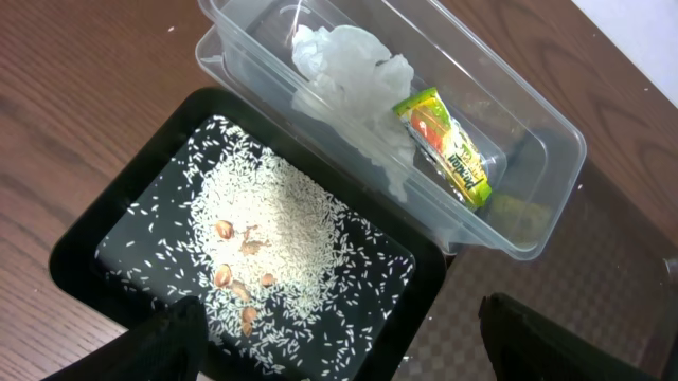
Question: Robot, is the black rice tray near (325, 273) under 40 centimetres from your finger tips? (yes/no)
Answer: yes

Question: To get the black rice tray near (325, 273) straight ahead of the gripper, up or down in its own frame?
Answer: down

